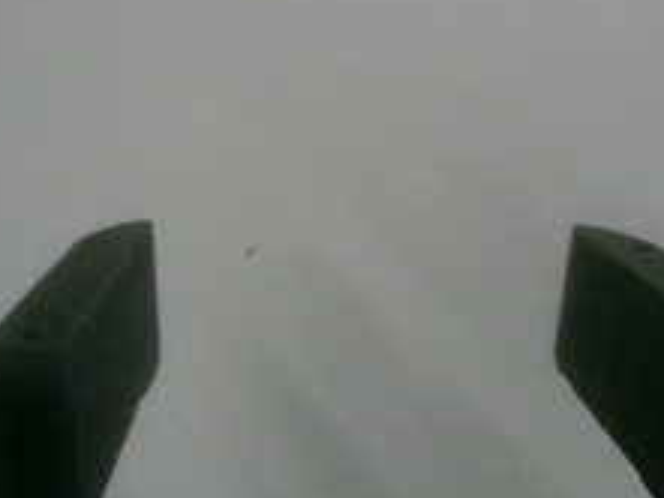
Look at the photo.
> Is the point at (217, 355) more remote from the camera than the point at (398, 127)?
No.
> Quick check: how far is the point at (332, 295) from the point at (151, 427)? [centimeters]
6.2
> Which one is less deep in the scene, the point at (332, 295) or the point at (407, 13)?
point at (332, 295)
> I want to know how far the point at (151, 427) is from the camera. [centimeters]
17.5
> Does the camera see the point at (404, 1) from a shorter distance than the point at (590, 277)?
No.
